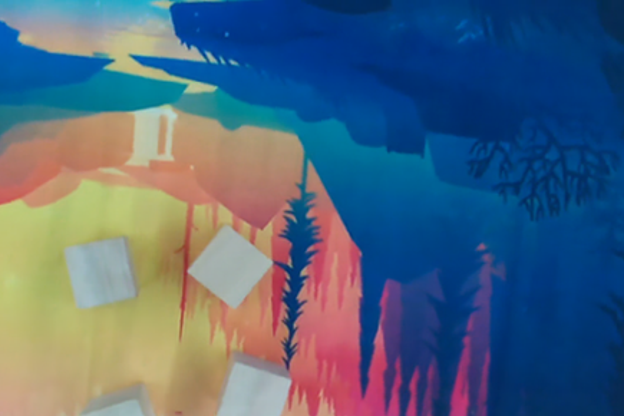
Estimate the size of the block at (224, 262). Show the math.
Actual span ≈ 3.1 cm
Opposite edges: (205, 247), (255, 286)
Span in pixels = sqrt((255 - 205)^2 + (286 - 247)^2) = 63 px
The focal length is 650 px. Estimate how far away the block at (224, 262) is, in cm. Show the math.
Depth = focal length * actual span / span in pixels = 650 * 3.1 / 63 = 32.0 cm
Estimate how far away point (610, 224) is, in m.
0.35
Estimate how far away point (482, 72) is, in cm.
33.8
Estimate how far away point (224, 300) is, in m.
0.31
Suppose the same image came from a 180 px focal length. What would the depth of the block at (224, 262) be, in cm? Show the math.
Depth = focal length * actual span / span in pixels = 180 * 3.1 / 63 = 8.9 cm
